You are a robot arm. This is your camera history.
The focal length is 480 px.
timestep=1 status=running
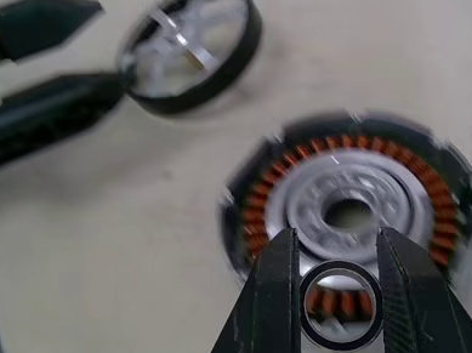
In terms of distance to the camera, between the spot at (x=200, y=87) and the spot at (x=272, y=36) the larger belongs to the spot at (x=272, y=36).
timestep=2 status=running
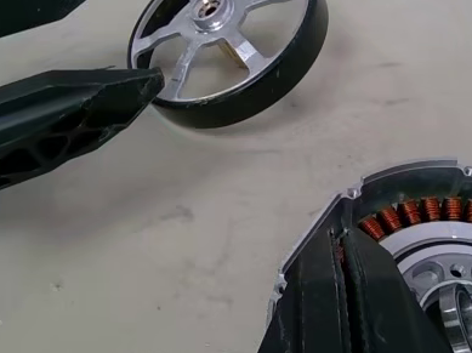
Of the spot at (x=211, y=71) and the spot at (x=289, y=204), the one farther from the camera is the spot at (x=211, y=71).
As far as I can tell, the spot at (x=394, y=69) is 182 millimeters from the camera.
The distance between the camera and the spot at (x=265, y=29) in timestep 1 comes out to 277 millimeters.
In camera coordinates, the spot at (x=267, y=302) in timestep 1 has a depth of 74 millimeters.
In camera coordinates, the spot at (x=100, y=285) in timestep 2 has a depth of 153 millimeters.
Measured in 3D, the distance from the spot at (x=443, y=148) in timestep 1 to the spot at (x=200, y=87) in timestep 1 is 116 millimeters.
